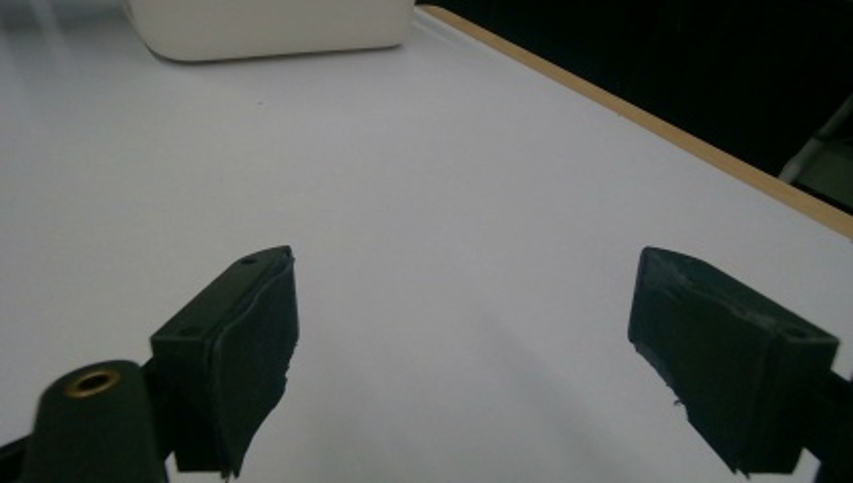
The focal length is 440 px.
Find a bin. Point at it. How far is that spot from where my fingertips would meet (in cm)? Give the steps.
Where the fingertips would meet: pixel (460, 266), depth ≈ 11.2 cm
Bin: pixel (272, 27), depth ≈ 35.7 cm
Forward = object depth - fingertip depth = 35.7 - 11.2 = 24.5 cm
Right of the fingertips ≈ -13.4 cm
Down from the fingertips ≈ -18.2 cm
Total distance = √(forward² + right² + down²) = √(24.5² + (-13.4)² + (-18.2)²) = 33.3 cm
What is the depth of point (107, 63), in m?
0.327
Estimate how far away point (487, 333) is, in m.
0.197
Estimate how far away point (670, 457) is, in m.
0.167
